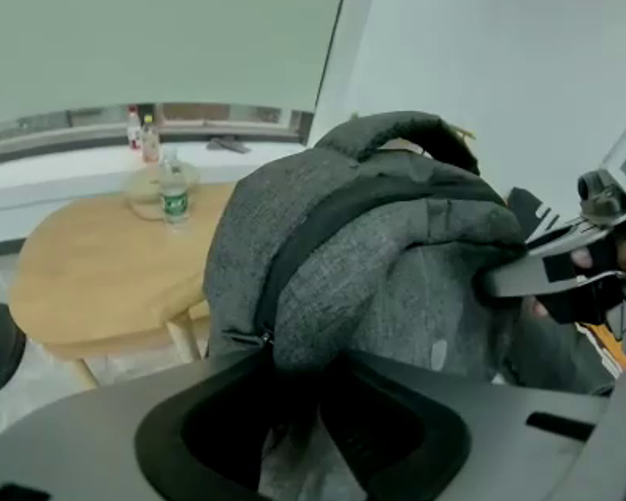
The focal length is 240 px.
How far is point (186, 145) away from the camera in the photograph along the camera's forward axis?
1.222 meters

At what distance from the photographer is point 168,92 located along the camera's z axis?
993 millimetres

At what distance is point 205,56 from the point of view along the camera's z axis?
0.950 metres

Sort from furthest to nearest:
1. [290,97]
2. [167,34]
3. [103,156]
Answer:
1. [290,97]
2. [103,156]
3. [167,34]

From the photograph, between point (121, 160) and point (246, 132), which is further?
point (246, 132)

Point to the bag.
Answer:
[376, 251]

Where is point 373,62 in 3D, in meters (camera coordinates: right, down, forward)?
(0.346, -1.033, 1.092)

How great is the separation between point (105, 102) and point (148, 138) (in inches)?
13.77

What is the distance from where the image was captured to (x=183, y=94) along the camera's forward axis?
3.383 feet

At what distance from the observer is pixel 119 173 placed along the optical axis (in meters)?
0.906

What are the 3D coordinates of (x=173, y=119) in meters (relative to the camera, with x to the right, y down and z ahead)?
(-0.854, -0.799, 1.213)

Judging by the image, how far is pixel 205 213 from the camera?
32.89 inches

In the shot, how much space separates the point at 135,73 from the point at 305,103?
0.980m

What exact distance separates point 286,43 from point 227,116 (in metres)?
0.577

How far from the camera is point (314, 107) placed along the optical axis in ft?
4.470

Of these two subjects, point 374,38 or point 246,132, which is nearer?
point 374,38

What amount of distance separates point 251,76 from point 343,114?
1.865ft

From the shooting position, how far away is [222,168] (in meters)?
1.125
